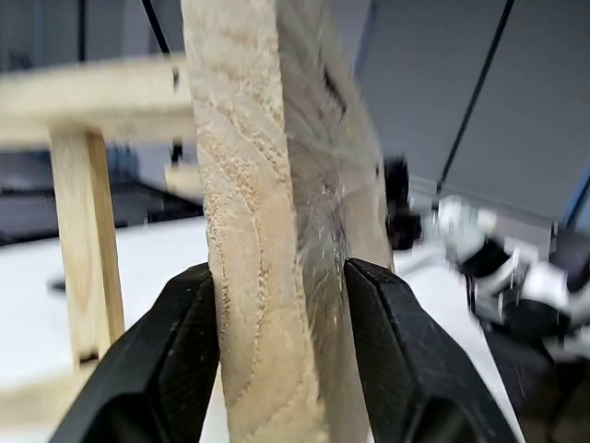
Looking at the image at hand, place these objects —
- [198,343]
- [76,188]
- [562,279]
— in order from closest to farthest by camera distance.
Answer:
[198,343], [76,188], [562,279]

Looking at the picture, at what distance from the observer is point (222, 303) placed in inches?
2.93

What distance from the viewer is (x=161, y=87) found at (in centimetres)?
11.2

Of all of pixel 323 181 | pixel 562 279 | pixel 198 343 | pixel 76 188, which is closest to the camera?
pixel 198 343

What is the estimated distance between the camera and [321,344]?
7.3cm

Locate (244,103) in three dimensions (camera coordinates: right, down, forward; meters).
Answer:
(-0.013, -0.036, 0.073)

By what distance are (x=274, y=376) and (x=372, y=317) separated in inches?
1.13

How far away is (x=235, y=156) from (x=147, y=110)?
0.070 metres

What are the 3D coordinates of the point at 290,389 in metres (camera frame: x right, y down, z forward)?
(-0.001, 0.037, 0.070)

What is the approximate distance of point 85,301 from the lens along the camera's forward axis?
14.4 cm

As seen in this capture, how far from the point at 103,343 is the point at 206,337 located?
4.30 inches

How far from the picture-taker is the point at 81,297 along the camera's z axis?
14.4cm

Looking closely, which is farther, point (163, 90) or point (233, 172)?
point (163, 90)

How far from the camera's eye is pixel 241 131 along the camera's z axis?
7.3 centimetres

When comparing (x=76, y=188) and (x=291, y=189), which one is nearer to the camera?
(x=291, y=189)

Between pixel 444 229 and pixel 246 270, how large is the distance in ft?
1.112

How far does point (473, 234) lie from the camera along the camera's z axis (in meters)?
0.345

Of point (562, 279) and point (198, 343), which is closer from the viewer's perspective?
point (198, 343)

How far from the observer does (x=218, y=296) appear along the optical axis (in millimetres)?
75

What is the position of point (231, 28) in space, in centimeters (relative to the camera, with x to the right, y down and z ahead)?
(-1.6, -5.4, 7.1)

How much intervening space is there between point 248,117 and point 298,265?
40 mm

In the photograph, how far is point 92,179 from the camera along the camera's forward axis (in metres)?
0.138
